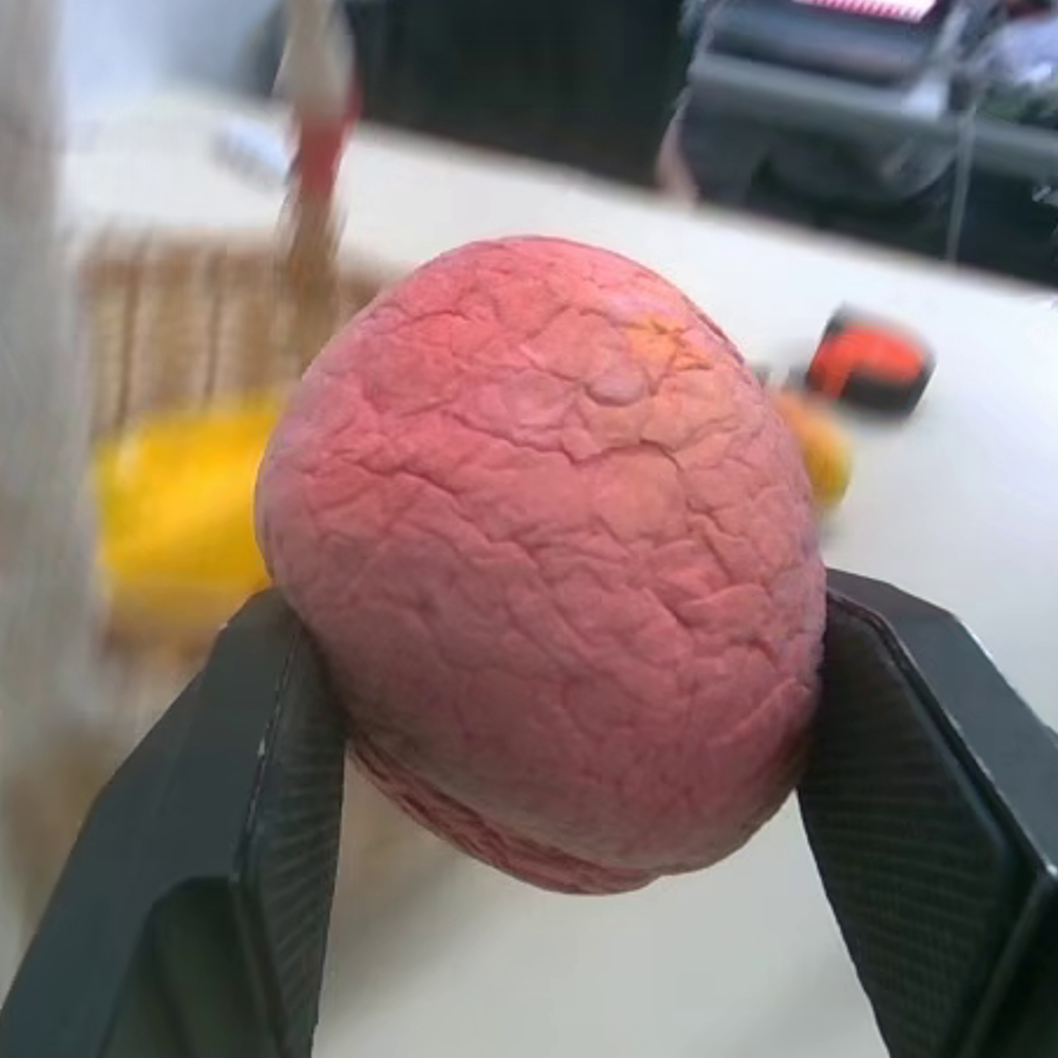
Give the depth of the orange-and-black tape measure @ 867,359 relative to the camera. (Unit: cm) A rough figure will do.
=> About 51 centimeters.
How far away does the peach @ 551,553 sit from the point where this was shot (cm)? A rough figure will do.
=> About 7 centimeters.
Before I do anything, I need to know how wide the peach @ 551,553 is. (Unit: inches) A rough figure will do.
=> About 2 inches.
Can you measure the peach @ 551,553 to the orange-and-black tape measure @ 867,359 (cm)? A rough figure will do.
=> About 50 centimeters.
